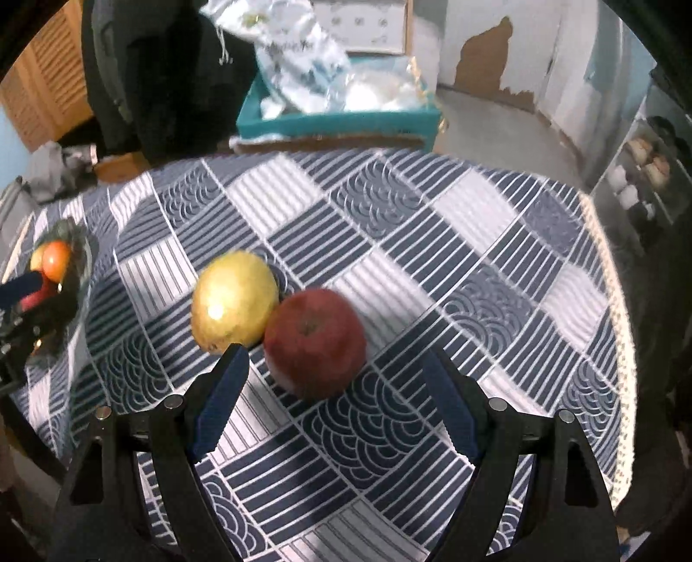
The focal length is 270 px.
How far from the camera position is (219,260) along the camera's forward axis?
174mm

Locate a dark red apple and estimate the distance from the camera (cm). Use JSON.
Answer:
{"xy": [315, 342], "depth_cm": 14.9}

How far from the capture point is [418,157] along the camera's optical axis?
25.4 centimetres

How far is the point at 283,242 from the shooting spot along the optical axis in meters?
0.243

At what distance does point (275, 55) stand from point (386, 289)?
1.459ft

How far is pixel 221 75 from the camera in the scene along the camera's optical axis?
40.7 cm

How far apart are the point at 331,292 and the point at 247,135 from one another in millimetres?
369

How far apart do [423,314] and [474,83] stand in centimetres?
159.7

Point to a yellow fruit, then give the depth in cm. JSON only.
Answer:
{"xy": [235, 301], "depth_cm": 15.9}

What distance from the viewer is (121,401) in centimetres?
16.2

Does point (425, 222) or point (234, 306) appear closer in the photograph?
point (234, 306)

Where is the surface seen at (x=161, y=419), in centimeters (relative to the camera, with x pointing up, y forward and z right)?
(-4.3, 6.1, -5.3)

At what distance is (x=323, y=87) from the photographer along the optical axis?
39.2cm

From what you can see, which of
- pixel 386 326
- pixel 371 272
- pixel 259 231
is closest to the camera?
pixel 386 326

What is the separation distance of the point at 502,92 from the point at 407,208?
159.0cm

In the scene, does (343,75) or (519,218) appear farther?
(343,75)

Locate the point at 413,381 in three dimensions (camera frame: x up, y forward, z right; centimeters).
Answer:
(-7.7, 18.4, 5.9)

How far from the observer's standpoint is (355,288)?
0.223 m

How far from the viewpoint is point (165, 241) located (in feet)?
0.793
